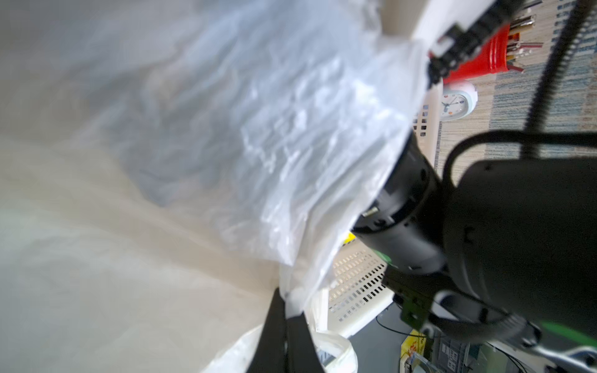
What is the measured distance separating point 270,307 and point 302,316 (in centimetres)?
1.3

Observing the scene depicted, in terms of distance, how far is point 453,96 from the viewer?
1.577ft

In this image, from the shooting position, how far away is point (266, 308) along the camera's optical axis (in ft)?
0.670

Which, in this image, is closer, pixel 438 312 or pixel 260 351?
pixel 260 351

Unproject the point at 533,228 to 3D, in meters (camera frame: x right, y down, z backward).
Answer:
(0.089, 0.016, -0.076)

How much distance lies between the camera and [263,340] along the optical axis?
0.066 m

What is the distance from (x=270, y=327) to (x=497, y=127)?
0.772 meters

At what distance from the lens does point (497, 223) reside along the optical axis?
0.275 feet

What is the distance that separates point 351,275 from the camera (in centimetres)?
36.2

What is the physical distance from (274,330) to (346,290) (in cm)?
30.5

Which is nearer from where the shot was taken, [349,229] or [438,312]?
[349,229]

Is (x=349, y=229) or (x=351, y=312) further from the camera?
(x=351, y=312)

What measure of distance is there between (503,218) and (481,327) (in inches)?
3.50

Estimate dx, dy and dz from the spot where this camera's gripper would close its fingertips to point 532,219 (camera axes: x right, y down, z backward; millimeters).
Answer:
(90, -37, 19)

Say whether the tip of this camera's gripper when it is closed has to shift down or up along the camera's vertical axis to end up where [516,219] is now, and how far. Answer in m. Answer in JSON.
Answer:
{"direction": "up", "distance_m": 0.037}

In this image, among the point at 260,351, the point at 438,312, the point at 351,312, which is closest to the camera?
the point at 260,351

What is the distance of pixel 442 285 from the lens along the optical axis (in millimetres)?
129

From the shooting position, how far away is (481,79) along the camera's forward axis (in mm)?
572

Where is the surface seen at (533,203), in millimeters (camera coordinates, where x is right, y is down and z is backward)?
(92, 8, -78)

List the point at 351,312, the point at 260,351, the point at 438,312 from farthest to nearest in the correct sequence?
1. the point at 351,312
2. the point at 438,312
3. the point at 260,351

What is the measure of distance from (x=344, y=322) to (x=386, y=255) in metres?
0.209

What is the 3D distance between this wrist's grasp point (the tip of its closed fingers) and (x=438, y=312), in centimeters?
10.8

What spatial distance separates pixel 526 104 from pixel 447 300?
26.25 inches

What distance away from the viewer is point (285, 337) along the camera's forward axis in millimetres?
67

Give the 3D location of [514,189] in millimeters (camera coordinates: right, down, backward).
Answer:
(92, 3, -84)

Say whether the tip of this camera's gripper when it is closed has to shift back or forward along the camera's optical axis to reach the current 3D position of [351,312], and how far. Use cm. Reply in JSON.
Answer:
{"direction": "forward", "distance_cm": 20.6}

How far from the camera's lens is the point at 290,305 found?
0.260ft
